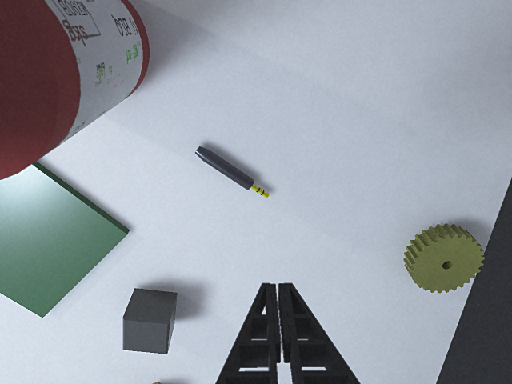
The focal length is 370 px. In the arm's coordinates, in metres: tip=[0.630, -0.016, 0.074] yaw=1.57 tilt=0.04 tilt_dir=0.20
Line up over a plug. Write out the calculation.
Plug: at (229, 170)
Spot straight below the gripper: (265, 182)
Offset right in the image ≈ -0.023 m
Offset up in the image ≈ 0.012 m
Image right, in the arm's axes = (cos(yaw), sin(yaw)) = (cos(1.57), sin(1.57)) = (0.001, 1.000)
Image up, in the arm's axes = (-sin(yaw), cos(yaw)) = (-1.000, 0.001)
Move = offset right · image right + offset up · image up = -0.023 · (0.001, 1.000) + 0.012 · (-1.000, 0.001) = (-0.012, -0.023) m
Goal = tip + move = (0.630, -0.016) + (-0.012, -0.023) = (0.618, -0.039) m
Distance to move = √((-0.012)² + (-0.023)²) = 0.026 m
Already lined up (within 0.02 m)? 0.026 ≥ 0.02, so no
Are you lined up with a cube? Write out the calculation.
Cube: at (149, 321)
Spot straight below the gripper: (265, 182)
Offset right in the image ≈ -0.079 m
Offset up in the image ≈ -0.088 m
Image right, in the arm's axes = (cos(yaw), sin(yaw)) = (cos(1.57), sin(1.57)) = (0.001, 1.000)
Image up, in the arm's axes = (-sin(yaw), cos(yaw)) = (-1.000, 0.001)
Move = offset right · image right + offset up · image up = -0.079 · (0.001, 1.000) + (-0.088) · (-1.000, 0.001) = (0.088, -0.079) m
Goal = tip + move = (0.630, -0.016) + (0.088, -0.079) = (0.718, -0.095) m
Distance to move = √(0.088² + (-0.079)²) = 0.118 m
Lined up (within 0.02 m)? 0.118 ≥ 0.02, so no
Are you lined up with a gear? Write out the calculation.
Gear: at (443, 258)
Spot straight below the gripper: (265, 182)
Offset right in the image ≈ 0.122 m
Offset up in the image ≈ -0.052 m
Image right, in the arm's axes = (cos(yaw), sin(yaw)) = (cos(1.57), sin(1.57)) = (0.001, 1.000)
Image up, in the arm's axes = (-sin(yaw), cos(yaw)) = (-1.000, 0.001)
Move = offset right · image right + offset up · image up = 0.122 · (0.001, 1.000) + (-0.052) · (-1.000, 0.001) = (0.052, 0.122) m
Goal = tip + move = (0.630, -0.016) + (0.052, 0.122) = (0.682, 0.106) m
Distance to move = √(0.052² + 0.122²) = 0.133 m
Lined up (within 0.02 m)? 0.133 ≥ 0.02, so no
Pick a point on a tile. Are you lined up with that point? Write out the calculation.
Tile: at (49, 238)
Spot straight below the gripper: (265, 182)
Offset right in the image ≈ -0.146 m
Offset up in the image ≈ -0.037 m
Image right, in the arm's axes = (cos(yaw), sin(yaw)) = (cos(1.57), sin(1.57)) = (0.001, 1.000)
Image up, in the arm's axes = (-sin(yaw), cos(yaw)) = (-1.000, 0.001)
Move = offset right · image right + offset up · image up = -0.146 · (0.001, 1.000) + (-0.037) · (-1.000, 0.001) = (0.037, -0.146) m
Goal = tip + move = (0.630, -0.016) + (0.037, -0.146) = (0.667, -0.162) m
Distance to move = √(0.037² + (-0.146)²) = 0.151 m
Lined up (within 0.02 m)? 0.151 ≥ 0.02, so no
